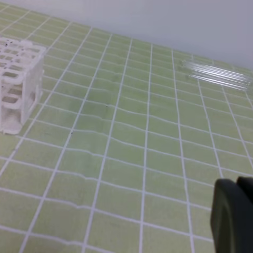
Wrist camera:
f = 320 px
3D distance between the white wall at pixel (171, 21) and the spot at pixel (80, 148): 48.3 cm
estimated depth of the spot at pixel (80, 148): 36.2 cm
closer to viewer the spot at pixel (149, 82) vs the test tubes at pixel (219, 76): the spot at pixel (149, 82)
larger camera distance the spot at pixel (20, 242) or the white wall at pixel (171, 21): the white wall at pixel (171, 21)
